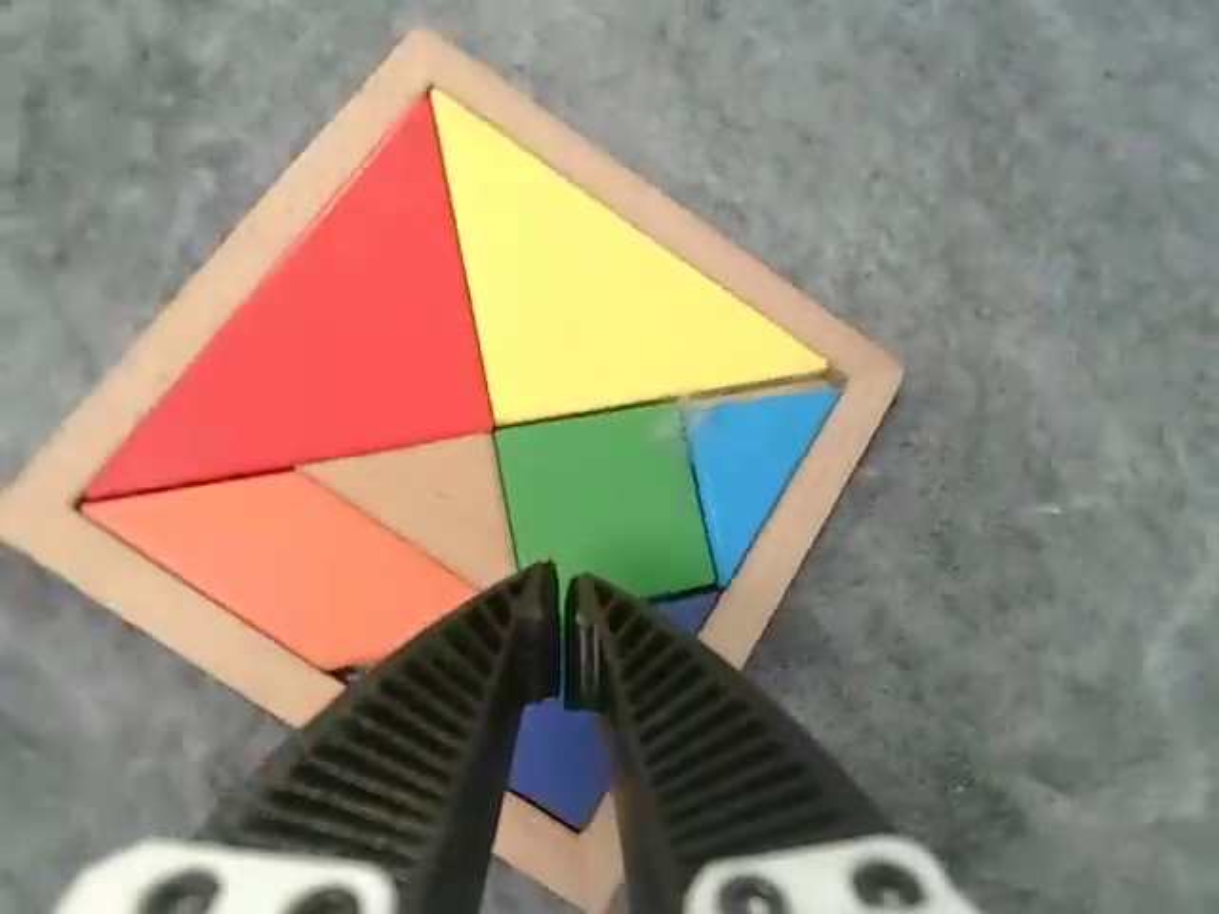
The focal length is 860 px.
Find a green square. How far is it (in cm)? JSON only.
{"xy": [599, 486], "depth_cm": 17.0}
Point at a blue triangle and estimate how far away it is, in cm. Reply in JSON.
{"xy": [747, 442], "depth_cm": 17.7}
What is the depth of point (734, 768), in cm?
9.2
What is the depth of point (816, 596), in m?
0.176
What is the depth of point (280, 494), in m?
0.157
